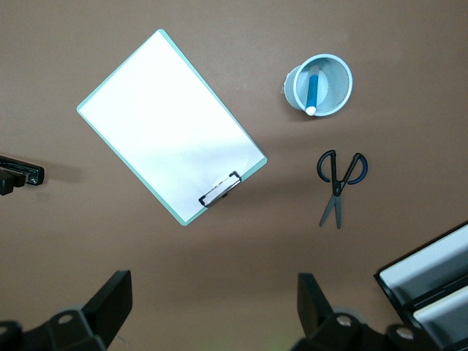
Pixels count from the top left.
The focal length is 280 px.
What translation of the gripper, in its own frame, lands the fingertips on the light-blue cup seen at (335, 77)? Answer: 17.8 cm to the right; 18.8 cm up; 32.3 cm forward.
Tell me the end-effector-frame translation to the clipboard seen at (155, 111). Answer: 13.6 cm to the left; 13.9 cm up; 38.5 cm forward.
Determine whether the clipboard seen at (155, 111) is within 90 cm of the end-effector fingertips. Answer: Yes.
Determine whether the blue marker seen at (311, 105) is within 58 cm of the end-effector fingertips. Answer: Yes.
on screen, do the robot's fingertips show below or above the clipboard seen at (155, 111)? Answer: Below.
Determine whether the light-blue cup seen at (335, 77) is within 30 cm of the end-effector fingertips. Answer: No.
